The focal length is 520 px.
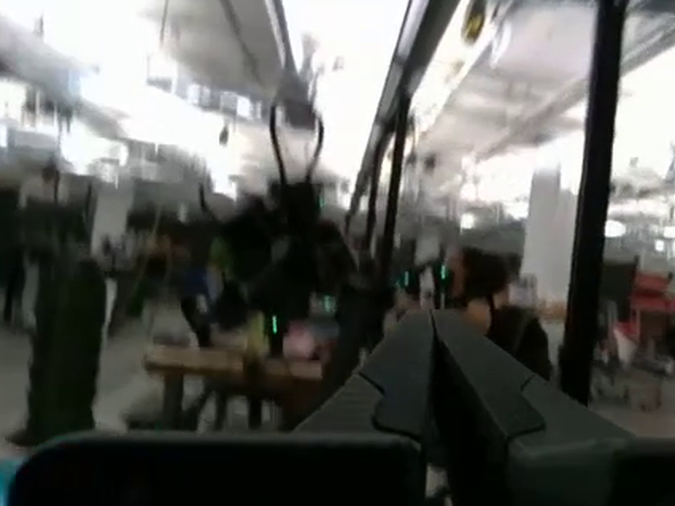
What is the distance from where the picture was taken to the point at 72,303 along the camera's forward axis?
1.894 ft

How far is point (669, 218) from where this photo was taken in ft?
15.070

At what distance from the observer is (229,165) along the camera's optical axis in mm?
5070

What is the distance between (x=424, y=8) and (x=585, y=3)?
850 millimetres

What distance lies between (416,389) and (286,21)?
370.2 centimetres

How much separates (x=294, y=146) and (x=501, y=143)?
1979 millimetres

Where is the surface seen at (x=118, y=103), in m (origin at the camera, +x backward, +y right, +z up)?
(-4.858, -1.988, 1.367)

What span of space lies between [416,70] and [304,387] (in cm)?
174.2

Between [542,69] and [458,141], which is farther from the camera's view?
[458,141]

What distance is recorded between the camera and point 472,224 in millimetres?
4912

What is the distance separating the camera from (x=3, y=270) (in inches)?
191.22

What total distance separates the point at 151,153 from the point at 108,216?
0.704 metres

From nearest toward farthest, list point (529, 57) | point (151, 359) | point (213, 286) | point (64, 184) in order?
1. point (213, 286)
2. point (151, 359)
3. point (529, 57)
4. point (64, 184)

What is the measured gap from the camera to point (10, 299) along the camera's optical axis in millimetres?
4894

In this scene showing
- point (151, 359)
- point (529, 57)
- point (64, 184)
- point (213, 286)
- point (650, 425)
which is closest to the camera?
point (213, 286)

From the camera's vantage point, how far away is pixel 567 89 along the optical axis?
3.765 meters

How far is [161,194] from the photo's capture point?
499.7 centimetres

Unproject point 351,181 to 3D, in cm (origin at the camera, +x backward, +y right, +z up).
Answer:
(-502.8, 14.9, 69.9)

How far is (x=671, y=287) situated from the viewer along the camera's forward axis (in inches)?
179.77

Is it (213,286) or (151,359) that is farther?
(151,359)

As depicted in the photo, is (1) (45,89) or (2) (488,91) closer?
(2) (488,91)

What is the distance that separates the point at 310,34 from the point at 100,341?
334.7 cm

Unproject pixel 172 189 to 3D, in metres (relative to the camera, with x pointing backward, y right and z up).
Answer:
(-5.017, -1.548, 0.604)
